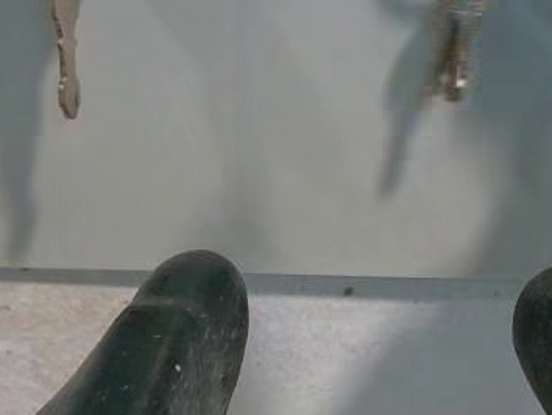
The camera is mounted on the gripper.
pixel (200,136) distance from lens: 0.220 m.
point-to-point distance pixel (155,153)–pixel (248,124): 0.033 m.
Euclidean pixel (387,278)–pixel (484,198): 0.049 m.
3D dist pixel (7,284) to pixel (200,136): 0.092 m.
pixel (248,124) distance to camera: 0.220 m.
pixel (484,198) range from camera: 0.237 m.
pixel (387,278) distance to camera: 0.252 m.
